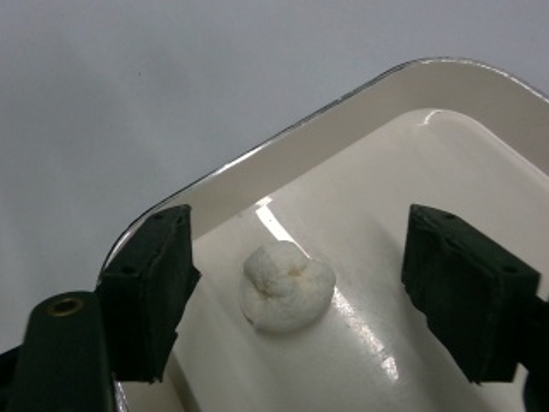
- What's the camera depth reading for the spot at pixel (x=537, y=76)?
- 146 millimetres
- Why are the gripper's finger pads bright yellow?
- They aren't yellow; they look black or very dark.
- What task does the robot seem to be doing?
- It seems to be lining up its open gripper to pick up a small, round, whitish object.
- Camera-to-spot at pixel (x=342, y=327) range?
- 107 millimetres
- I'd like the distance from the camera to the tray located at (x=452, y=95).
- 134 millimetres
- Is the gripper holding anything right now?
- No, its jaws are open and empty.
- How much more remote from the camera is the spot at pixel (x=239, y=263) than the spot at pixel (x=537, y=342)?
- 58 millimetres
